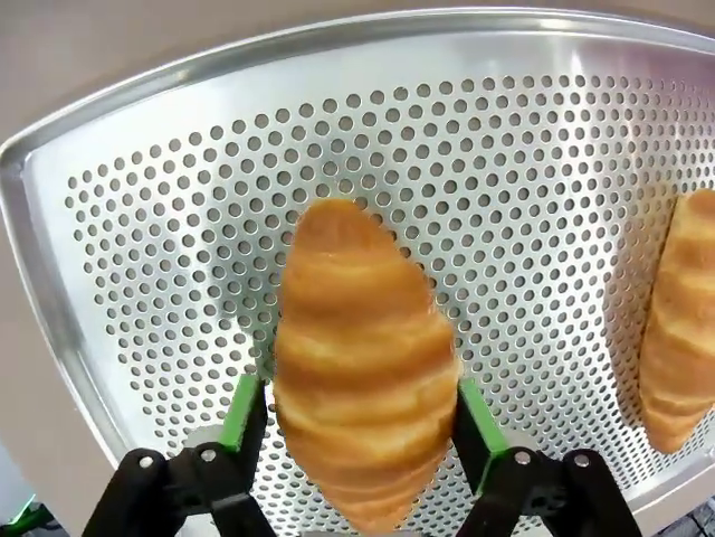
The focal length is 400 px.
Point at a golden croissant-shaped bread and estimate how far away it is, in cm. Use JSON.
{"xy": [369, 369], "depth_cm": 11.0}
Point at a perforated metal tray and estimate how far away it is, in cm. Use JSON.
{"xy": [525, 144], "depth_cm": 13.5}
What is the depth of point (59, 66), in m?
0.11
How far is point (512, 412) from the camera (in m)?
0.17
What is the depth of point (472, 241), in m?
0.15
